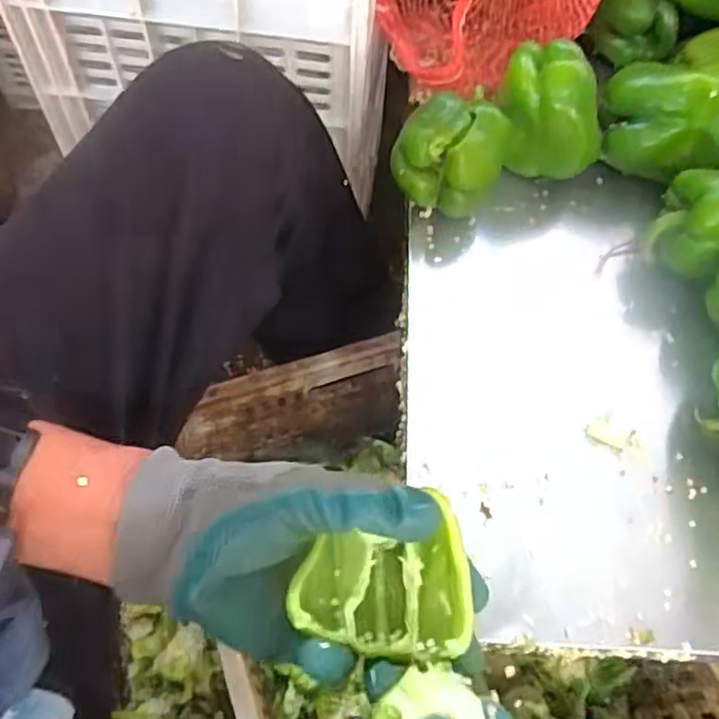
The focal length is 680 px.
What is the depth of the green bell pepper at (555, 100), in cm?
52.3
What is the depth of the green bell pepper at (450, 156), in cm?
52.0
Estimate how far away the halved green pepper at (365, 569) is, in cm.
32.8
